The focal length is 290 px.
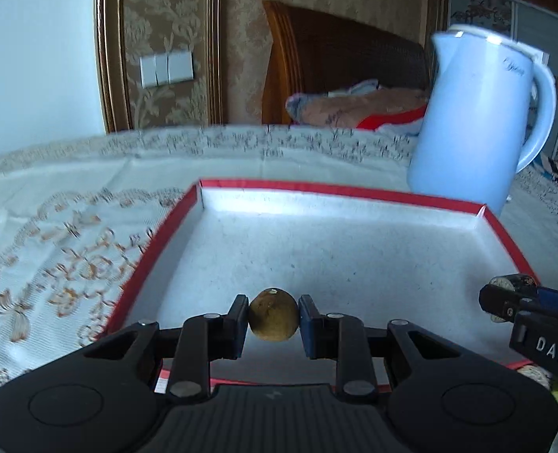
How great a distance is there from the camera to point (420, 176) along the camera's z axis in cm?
34.9

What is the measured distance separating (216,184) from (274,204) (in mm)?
61

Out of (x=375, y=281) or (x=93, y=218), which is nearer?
(x=375, y=281)

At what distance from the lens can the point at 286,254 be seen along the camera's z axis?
0.25m

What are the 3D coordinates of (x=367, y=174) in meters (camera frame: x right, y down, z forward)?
(0.122, -0.072, 0.392)

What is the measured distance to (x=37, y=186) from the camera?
0.34 meters

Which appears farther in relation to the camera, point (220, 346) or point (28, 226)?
point (28, 226)

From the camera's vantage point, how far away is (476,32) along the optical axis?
0.22 metres

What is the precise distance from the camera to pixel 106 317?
18.5cm

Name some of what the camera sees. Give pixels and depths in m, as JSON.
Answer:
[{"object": "tray", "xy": [355, 195], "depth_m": 0.284}, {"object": "small round brownish fruit", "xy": [273, 314], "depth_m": 0.133}, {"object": "embroidered cloth", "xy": [58, 214], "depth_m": 0.289}]

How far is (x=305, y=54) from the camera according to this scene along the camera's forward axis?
105.5 cm

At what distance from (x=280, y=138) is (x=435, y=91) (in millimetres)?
269

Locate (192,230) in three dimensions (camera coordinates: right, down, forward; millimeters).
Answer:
(-80, 4, 268)

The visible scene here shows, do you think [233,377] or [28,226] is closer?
[233,377]

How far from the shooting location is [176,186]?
0.34 meters

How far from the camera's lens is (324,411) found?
0.05m

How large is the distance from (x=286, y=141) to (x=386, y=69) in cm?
149.2

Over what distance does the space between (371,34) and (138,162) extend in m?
1.59
